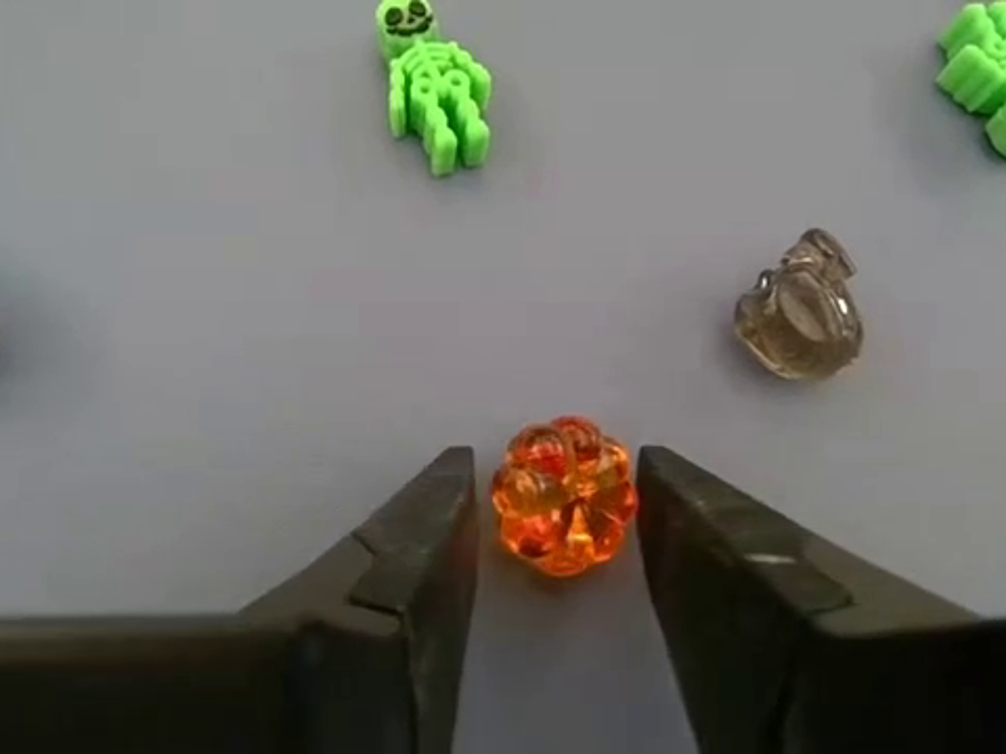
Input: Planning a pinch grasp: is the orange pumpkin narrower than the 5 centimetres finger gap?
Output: Yep.
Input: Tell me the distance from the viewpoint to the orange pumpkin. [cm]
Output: Close to 10.0 centimetres.
